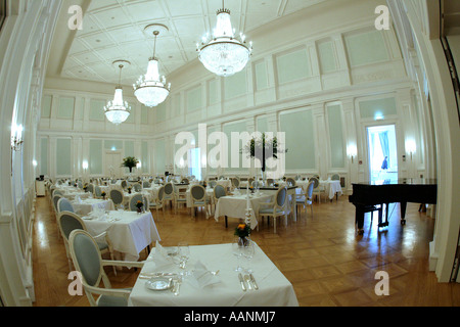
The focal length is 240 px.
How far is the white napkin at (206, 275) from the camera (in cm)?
130.8
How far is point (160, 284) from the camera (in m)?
1.325
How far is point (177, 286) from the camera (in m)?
1.290
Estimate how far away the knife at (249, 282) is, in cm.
132.7
